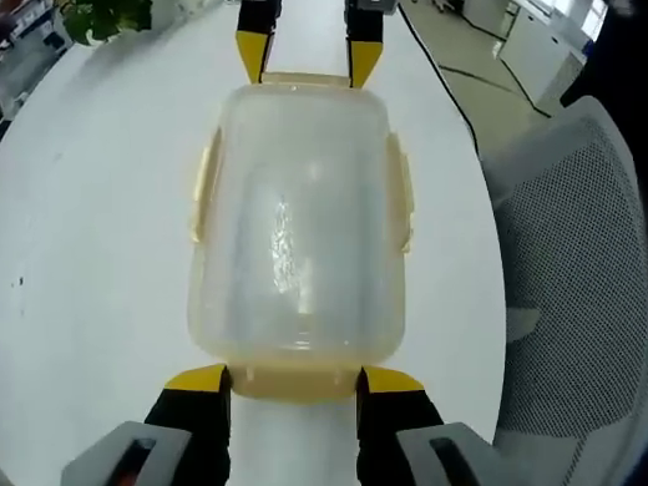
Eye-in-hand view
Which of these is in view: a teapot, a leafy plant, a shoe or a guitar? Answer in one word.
Plant
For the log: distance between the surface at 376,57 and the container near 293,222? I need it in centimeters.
about 13 cm
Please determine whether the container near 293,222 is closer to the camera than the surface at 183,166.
yes
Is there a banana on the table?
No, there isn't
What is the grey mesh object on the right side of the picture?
An office chair
